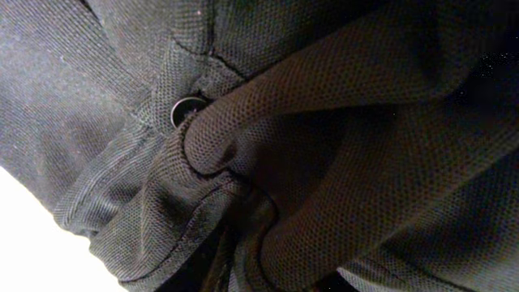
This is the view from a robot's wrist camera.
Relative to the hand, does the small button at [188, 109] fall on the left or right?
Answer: left
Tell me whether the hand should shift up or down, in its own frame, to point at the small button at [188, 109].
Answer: up
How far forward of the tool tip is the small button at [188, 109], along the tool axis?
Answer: 0.015 m
